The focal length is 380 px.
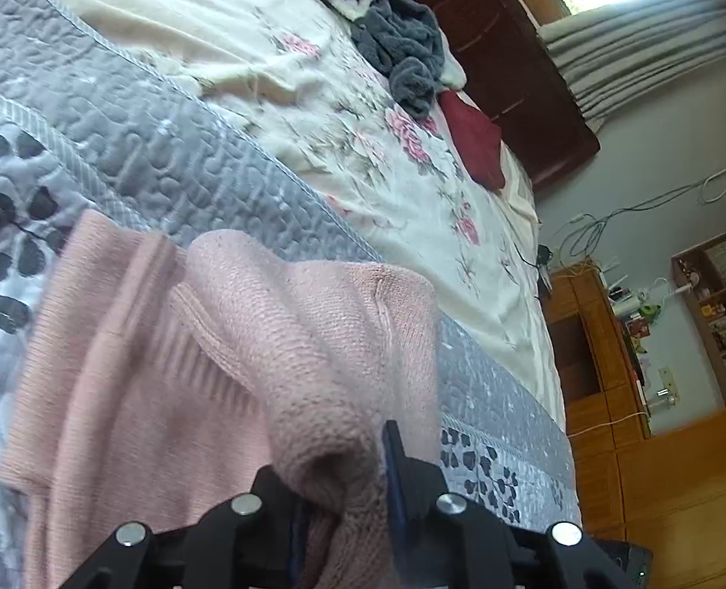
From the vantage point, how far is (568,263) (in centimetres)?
217.4

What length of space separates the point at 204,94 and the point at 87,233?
21.4 centimetres

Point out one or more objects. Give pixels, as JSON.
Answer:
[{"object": "pink sweater", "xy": [246, 380]}]

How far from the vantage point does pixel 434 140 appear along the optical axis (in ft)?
2.826

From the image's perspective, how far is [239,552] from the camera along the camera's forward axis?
0.191ft

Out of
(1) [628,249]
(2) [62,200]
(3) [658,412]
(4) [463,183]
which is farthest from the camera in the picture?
(1) [628,249]

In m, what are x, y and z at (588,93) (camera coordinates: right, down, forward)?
(1.012, -0.942, 1.320)

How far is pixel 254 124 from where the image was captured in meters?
0.351

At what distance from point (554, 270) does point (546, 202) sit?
0.499 metres

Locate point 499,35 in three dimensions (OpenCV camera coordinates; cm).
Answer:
(55.7, -107.5, 121.7)

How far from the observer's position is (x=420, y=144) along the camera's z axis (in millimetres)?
786

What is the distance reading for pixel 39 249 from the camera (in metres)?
0.157

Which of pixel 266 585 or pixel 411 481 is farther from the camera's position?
pixel 411 481

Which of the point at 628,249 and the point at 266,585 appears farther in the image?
the point at 628,249

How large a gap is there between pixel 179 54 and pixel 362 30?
0.644 meters

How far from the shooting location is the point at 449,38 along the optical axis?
1245 millimetres

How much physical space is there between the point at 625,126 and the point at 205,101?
199.6cm

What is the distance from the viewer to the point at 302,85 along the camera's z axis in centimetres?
46.6
